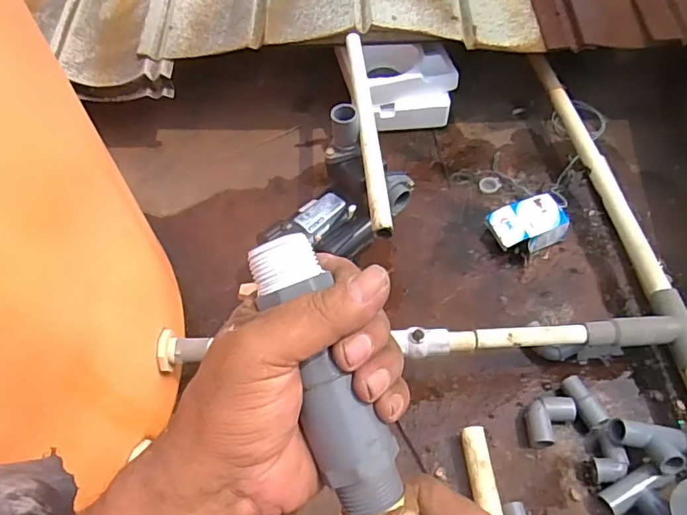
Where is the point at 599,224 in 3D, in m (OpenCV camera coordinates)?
(0.462, -0.059, 0.936)

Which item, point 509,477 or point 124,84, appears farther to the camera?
point 124,84

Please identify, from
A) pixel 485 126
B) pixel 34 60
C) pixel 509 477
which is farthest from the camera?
pixel 485 126

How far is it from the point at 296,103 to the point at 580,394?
2.611 feet

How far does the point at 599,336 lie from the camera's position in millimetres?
733

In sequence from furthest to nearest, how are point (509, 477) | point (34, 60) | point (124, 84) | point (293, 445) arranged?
point (124, 84), point (509, 477), point (34, 60), point (293, 445)

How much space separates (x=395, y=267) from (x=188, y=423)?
71.2 cm

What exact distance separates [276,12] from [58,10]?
0.474m

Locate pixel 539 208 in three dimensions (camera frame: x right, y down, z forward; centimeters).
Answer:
(34.3, -8.6, 91.1)

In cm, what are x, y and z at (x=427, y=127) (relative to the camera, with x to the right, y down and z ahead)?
(17.5, -27.2, 108.7)

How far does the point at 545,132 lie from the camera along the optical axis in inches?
42.46

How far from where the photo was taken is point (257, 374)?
216mm

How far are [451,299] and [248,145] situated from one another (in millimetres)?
540

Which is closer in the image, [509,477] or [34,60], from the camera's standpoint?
[34,60]

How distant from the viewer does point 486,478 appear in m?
0.676

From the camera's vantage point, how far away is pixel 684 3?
1.041 metres

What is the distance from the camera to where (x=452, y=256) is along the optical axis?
0.918 meters

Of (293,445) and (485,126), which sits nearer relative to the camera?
(293,445)

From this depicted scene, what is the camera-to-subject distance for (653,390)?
2.504ft

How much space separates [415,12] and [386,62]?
13.5 cm

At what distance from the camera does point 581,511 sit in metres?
0.676

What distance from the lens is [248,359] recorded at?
216mm

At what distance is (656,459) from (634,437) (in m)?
0.035
